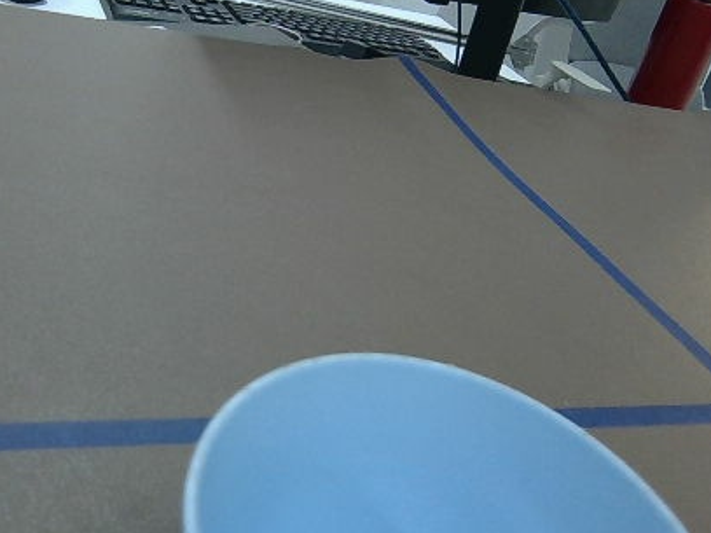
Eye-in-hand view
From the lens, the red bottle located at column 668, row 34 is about 0.801m away.
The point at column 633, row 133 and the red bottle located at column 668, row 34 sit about 0.219m from each other.
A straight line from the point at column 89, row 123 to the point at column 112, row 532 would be 0.253m long.
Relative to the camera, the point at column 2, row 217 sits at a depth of 0.304m.
